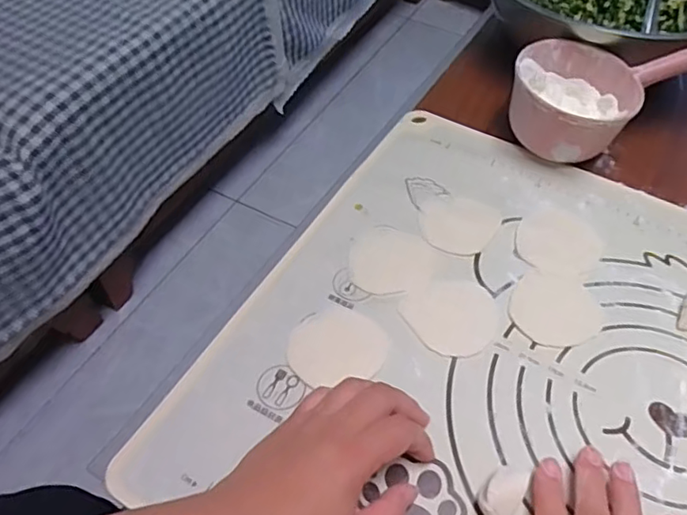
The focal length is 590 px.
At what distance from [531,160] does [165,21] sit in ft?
1.943

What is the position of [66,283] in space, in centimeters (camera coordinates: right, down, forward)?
(-39.7, 3.8, 87.0)

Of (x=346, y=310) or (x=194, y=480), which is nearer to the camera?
(x=194, y=480)

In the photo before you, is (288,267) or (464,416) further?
(288,267)

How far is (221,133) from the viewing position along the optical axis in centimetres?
107.6

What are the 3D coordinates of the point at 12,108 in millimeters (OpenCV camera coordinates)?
(-407, -184, 749)

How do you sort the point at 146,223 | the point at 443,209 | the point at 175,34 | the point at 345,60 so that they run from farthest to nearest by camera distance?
the point at 345,60, the point at 146,223, the point at 175,34, the point at 443,209

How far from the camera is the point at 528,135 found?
547mm

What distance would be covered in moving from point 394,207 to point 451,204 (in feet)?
0.171

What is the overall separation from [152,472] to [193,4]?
0.741 meters

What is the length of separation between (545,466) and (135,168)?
75.3 centimetres

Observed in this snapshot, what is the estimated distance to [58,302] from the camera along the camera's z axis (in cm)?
87.5

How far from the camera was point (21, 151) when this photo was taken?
0.743 metres

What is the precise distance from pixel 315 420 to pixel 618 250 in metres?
0.307

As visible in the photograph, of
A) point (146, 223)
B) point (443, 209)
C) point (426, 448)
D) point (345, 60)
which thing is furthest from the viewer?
point (345, 60)

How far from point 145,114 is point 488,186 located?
0.571m

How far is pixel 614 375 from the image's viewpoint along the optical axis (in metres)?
0.431

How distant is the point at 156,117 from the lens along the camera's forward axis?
916 millimetres

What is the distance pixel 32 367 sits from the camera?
97.1cm

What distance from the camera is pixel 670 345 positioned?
0.445 m

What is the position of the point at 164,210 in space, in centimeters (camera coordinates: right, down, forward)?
(-30.3, -8.0, 102.0)

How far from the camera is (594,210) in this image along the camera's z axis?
52.6 centimetres
